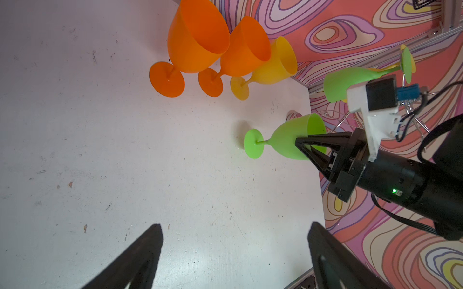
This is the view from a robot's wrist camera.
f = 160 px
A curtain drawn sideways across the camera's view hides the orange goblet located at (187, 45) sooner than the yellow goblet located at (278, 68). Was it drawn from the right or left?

Left.

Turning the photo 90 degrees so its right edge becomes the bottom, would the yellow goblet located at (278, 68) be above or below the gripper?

Below.

